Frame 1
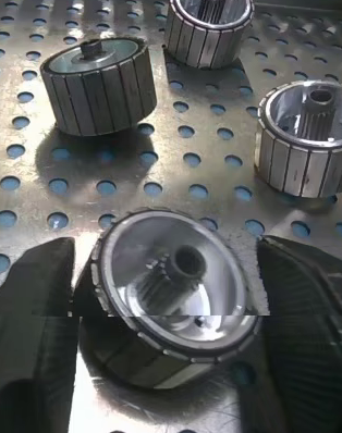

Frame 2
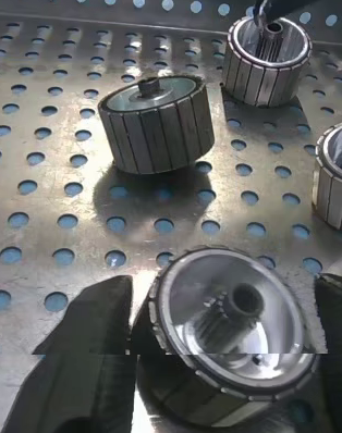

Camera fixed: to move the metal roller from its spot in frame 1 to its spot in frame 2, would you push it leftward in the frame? no
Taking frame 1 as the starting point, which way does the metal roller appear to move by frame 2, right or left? right
